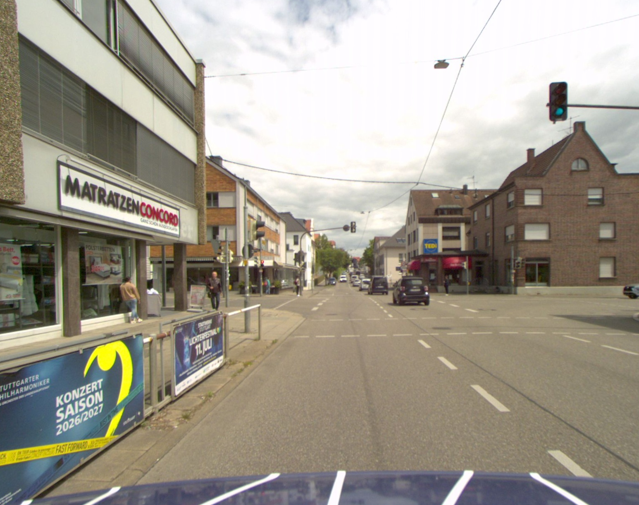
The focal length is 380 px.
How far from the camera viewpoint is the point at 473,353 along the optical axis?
25.4ft

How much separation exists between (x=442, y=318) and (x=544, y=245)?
71.9ft

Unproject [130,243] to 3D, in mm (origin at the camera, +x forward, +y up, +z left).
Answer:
(12898, 238, 6129)

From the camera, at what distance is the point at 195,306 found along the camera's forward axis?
1614 centimetres

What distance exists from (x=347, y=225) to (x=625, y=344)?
26452mm

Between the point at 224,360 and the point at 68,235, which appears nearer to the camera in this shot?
the point at 224,360

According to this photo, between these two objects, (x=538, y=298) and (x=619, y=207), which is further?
(x=619, y=207)

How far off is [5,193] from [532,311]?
61.5ft

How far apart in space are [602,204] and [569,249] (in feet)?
15.1

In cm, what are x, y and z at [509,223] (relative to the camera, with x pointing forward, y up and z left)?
(3296, 255, -1716)

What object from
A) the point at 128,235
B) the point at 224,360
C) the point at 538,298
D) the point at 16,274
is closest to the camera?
the point at 224,360

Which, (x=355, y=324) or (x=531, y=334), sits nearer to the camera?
(x=531, y=334)

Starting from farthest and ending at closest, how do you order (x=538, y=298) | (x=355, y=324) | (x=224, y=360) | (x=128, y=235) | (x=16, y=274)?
(x=538, y=298), (x=355, y=324), (x=128, y=235), (x=16, y=274), (x=224, y=360)

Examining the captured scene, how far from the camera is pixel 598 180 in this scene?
30.6 meters

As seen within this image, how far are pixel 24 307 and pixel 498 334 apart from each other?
41.0ft

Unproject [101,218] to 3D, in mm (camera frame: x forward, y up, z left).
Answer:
(10517, 855, 5711)

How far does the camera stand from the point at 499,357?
7.19 meters

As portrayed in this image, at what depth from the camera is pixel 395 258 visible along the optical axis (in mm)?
75021

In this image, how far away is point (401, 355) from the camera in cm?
786

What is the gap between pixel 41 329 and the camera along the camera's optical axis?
32.7 feet

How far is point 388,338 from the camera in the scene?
9.94 metres

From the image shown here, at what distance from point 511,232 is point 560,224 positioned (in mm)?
3748

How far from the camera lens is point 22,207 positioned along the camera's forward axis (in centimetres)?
807
